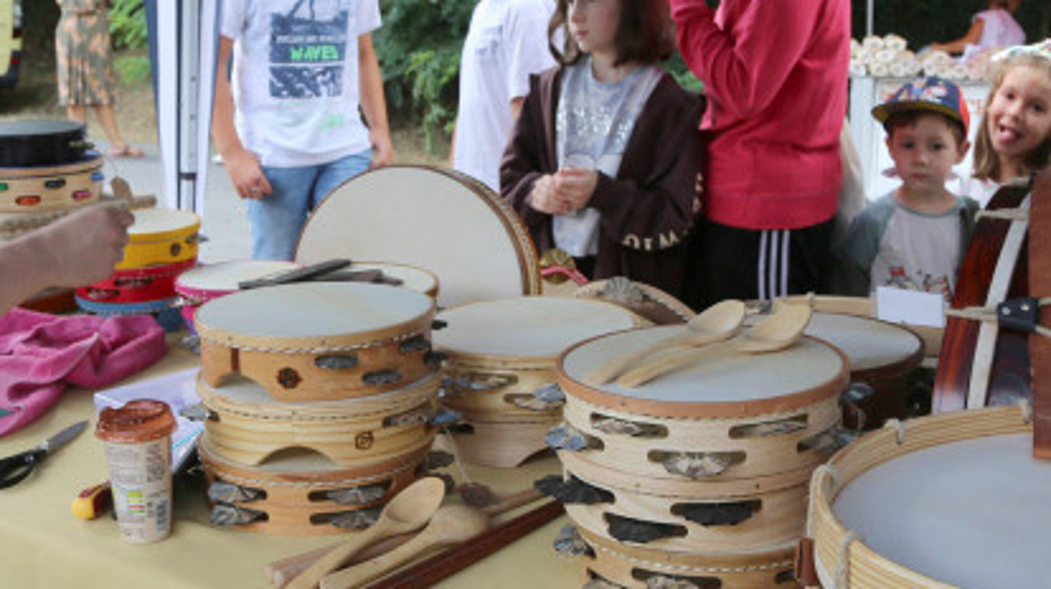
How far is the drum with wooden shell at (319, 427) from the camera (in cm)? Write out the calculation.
Edges: (203, 425), (436, 417)
Actual size parallel to the image plane ≈ 30.5 cm
Apparent size = √((436 − 203)² + (425 − 417)²) = 233 px
Focal length ≈ 1350 px
Depth = focal length × actual size / apparent size = 1350 × 30.5 / 233 = 176.7 cm
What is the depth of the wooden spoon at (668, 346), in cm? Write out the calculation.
Edges: (592, 383), (744, 304)
Actual size parallel to the image plane ≈ 22.3 cm
Apparent size = √((744 − 592)² + (383 − 304)²) = 171 px
Depth = focal length × actual size / apparent size = 1350 × 22.3 / 171 = 176.1 cm
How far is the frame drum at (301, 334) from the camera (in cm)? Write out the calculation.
Edges: (200, 349), (431, 331)
Actual size parallel to the image plane ≈ 30.2 cm
Apparent size = √((431 − 200)² + (349 − 331)²) = 232 px
Depth = focal length × actual size / apparent size = 1350 × 30.2 / 232 = 175.7 cm
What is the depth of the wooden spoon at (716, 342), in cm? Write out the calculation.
Edges: (599, 372), (809, 319)
Actual size parallel to the image plane ≈ 27.0 cm
Apparent size = √((809 − 599)² + (372 − 319)²) = 217 px
Depth = focal length × actual size / apparent size = 1350 × 27.0 / 217 = 168.0 cm
